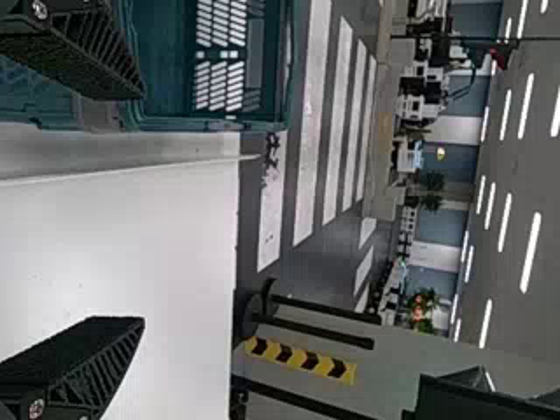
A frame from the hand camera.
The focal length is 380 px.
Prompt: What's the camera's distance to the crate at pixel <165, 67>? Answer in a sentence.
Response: Seen from the camera, the crate at pixel <165, 67> lies at a depth of 0.5 m.

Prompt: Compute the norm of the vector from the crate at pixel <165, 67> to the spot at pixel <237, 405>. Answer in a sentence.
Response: The Euclidean distance from the crate at pixel <165, 67> to the spot at pixel <237, 405> measures 2.6 m.

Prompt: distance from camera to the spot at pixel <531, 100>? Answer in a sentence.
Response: The image puts the spot at pixel <531, 100> at a depth of 7.1 m.

